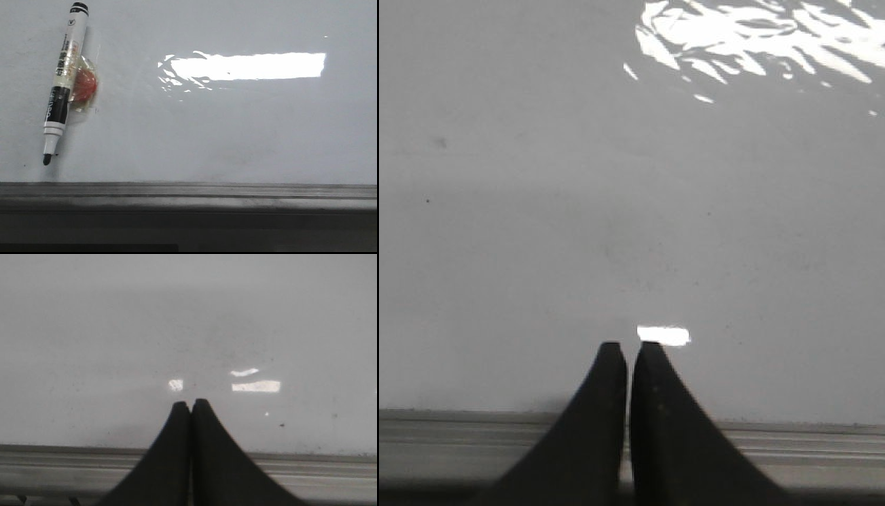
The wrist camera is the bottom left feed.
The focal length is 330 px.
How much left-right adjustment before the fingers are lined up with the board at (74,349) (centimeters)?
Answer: 5.9 centimeters to the left
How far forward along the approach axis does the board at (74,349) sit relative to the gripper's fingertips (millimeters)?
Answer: about 57 millimeters
